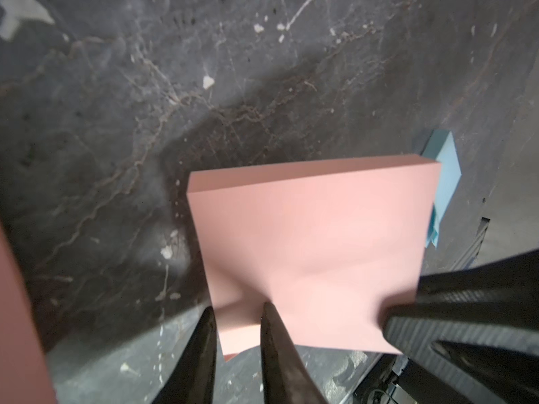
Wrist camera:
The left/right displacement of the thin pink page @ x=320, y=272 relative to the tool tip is 2.9 centimeters to the right.
